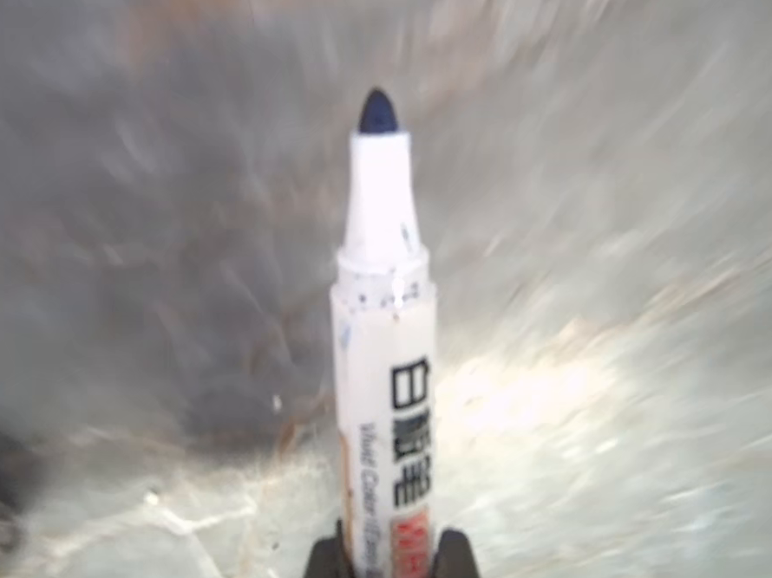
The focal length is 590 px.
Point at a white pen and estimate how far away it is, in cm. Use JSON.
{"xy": [385, 290], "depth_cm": 6.8}
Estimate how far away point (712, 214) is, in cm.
13.8
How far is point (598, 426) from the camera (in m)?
0.143
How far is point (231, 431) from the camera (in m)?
0.129
